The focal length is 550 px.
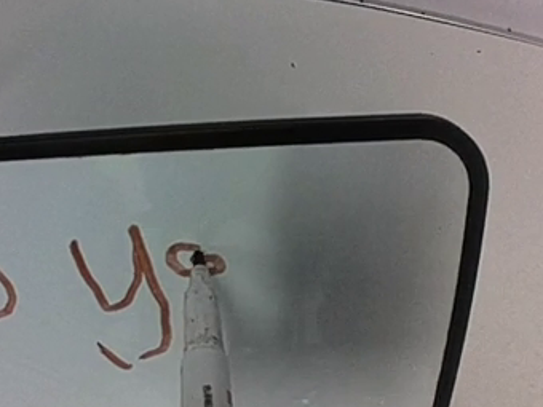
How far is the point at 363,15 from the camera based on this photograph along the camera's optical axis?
0.485m

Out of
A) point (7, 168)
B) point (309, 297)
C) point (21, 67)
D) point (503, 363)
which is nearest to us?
point (7, 168)

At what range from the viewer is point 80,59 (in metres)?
0.450

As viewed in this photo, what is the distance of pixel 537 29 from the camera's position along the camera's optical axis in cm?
49.2

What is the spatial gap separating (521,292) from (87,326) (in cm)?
27.9

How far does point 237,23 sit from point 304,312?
0.378 meters

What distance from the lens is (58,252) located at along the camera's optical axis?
14.0cm

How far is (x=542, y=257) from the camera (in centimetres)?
34.3

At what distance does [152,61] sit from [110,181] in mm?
339

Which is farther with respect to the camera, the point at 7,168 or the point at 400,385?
the point at 400,385

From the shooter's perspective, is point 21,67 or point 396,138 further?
point 21,67

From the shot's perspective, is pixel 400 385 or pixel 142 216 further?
pixel 400 385

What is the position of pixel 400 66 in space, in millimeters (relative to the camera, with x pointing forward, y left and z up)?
(445, -110, 114)

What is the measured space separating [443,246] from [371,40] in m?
0.354

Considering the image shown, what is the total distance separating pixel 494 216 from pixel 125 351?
28.7 cm

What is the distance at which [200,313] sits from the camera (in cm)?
12.0

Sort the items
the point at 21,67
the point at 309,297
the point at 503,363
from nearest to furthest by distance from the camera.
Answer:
1. the point at 309,297
2. the point at 503,363
3. the point at 21,67

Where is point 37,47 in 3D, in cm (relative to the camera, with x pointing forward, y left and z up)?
(46.1, 21.5, 14.5)

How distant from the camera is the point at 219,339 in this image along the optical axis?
0.114 m

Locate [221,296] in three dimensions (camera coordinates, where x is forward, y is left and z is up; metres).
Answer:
(0.149, 0.014, -0.025)

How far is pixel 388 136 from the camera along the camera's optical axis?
134mm

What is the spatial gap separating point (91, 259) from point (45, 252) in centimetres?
1.3

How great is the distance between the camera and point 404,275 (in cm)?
15.0
